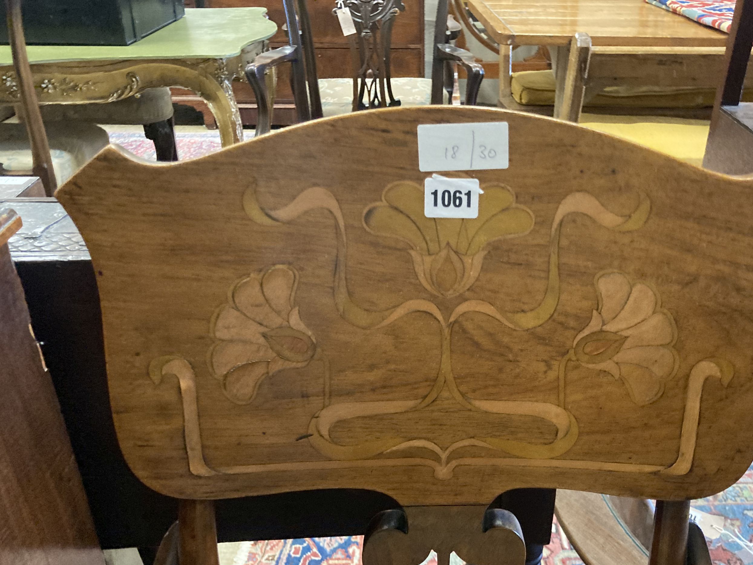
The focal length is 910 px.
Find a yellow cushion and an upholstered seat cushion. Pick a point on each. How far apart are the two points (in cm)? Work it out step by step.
Yellow cushion: pixel (655, 133), depth ~ 231.4 cm
Upholstered seat cushion: pixel (117, 110), depth ~ 240.1 cm
Offset in the image plane ~ 140.1 cm
Depth offset = 240.1 - 231.4 = 8.7 cm
Straight-line distance = sqrt(offset in the image plane**2 + depth offset**2) = sqrt(140.1**2 + 8.7**2) = 140.4 cm
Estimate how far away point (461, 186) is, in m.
0.879
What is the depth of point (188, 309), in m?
0.911
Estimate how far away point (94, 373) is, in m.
1.097
